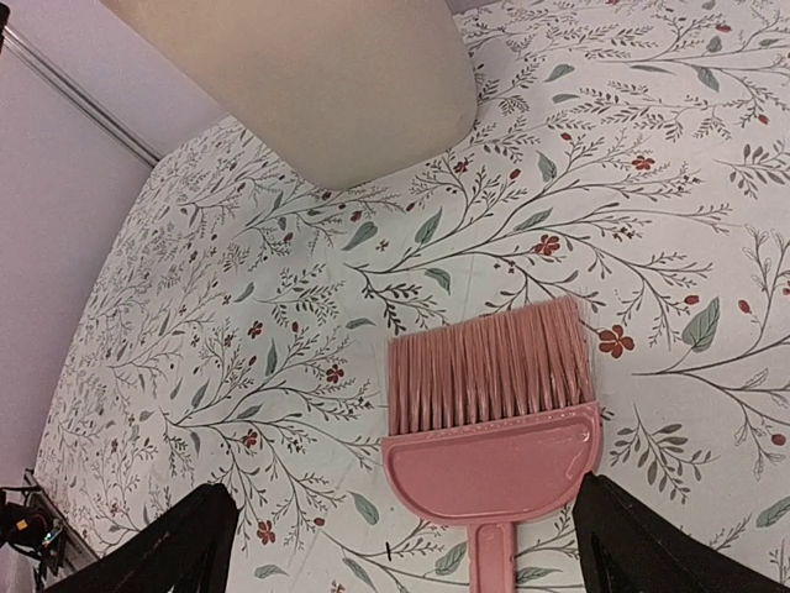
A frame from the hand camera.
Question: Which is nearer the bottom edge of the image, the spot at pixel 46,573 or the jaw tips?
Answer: the spot at pixel 46,573

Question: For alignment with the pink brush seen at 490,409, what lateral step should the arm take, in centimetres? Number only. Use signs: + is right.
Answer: 4.8

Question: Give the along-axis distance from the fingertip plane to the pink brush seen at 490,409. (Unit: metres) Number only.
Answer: 0.103

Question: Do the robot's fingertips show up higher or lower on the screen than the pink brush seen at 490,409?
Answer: lower

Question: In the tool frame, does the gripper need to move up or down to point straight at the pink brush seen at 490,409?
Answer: down

